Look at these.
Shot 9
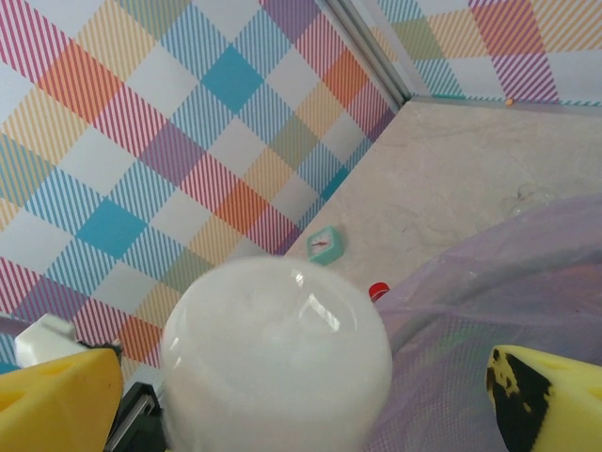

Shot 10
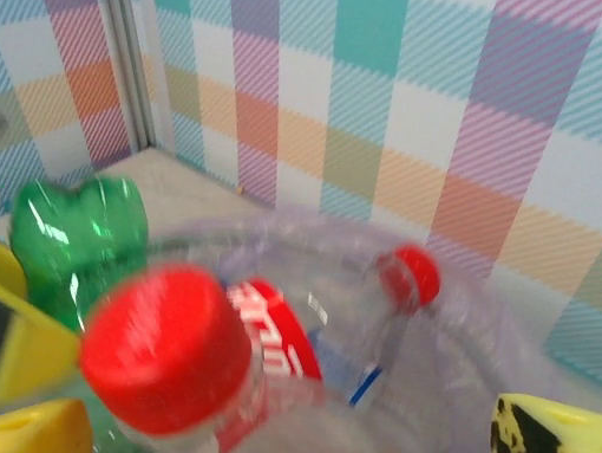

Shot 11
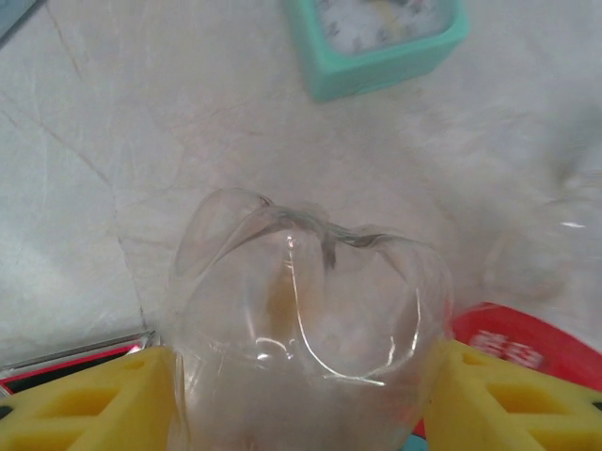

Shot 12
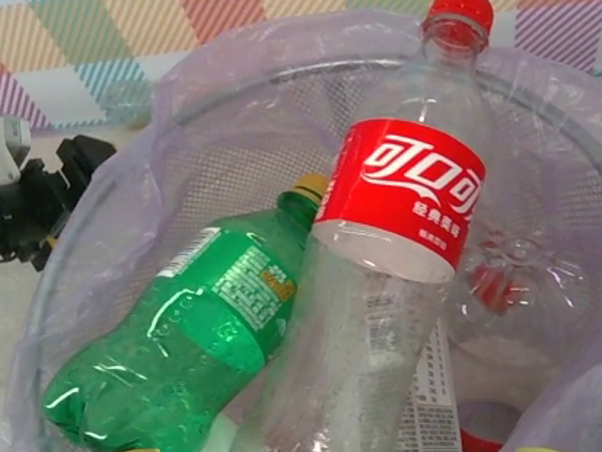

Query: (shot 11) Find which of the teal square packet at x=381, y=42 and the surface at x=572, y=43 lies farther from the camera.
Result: That would be the surface at x=572, y=43.
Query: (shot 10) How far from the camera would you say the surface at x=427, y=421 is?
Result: 199 mm, roughly.
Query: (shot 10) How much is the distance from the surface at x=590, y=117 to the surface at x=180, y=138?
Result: ~666 mm
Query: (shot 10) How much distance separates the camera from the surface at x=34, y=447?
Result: 71 mm from the camera.
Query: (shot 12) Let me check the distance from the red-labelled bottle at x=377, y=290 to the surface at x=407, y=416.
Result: About 73 mm apart.
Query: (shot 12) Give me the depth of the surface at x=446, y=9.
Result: Approximately 257 mm.
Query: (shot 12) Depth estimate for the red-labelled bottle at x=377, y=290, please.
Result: I'd say 198 mm.
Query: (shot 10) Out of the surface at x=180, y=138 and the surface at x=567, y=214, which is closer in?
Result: The surface at x=567, y=214 is closer.
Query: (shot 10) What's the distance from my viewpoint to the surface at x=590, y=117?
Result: Close to 432 mm.
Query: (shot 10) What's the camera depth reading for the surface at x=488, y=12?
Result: 444 mm from the camera.
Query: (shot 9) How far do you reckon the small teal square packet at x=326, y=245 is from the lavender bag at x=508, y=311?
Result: About 500 mm apart.
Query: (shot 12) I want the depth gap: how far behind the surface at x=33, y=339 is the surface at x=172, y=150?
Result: The surface at x=172, y=150 is 49 mm farther back.
